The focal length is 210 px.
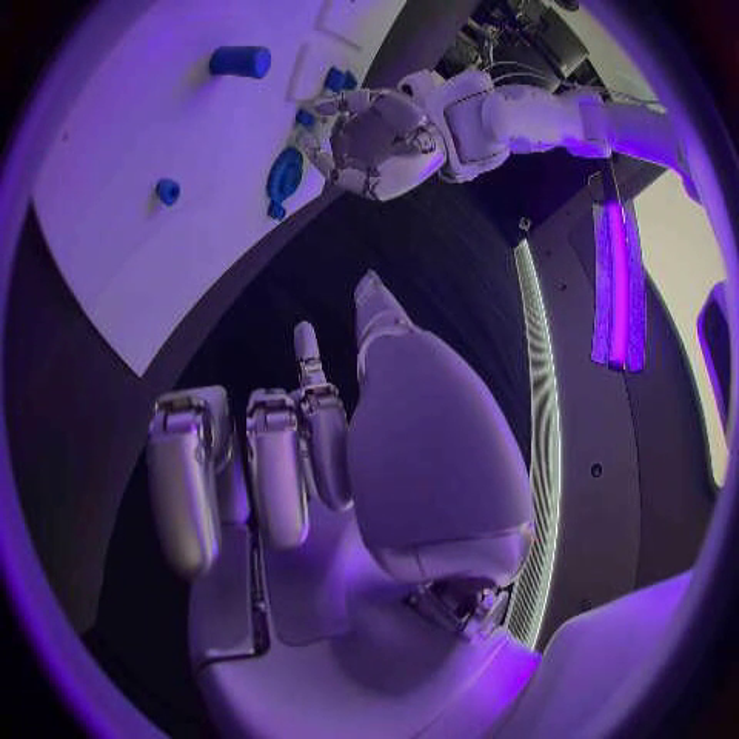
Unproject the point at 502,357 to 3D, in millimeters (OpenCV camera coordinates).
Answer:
(1033, -66, 1357)

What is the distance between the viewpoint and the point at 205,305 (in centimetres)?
22.7

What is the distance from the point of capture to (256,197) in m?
0.194

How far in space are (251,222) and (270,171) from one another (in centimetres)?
5.7

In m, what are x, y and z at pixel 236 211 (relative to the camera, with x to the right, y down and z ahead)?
(-0.141, -0.139, 0.177)

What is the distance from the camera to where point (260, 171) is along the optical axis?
6.78 inches

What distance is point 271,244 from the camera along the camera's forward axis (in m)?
0.319

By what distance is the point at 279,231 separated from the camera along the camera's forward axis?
31.9 centimetres

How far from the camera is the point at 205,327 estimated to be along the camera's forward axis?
0.250 meters

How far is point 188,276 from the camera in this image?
15.9cm

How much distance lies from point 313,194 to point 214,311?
24.2cm

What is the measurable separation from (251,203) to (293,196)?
102 mm

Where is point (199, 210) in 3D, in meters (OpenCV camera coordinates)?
(-0.145, -0.112, 0.127)

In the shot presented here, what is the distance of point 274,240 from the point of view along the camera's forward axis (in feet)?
1.059

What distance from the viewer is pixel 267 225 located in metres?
0.254
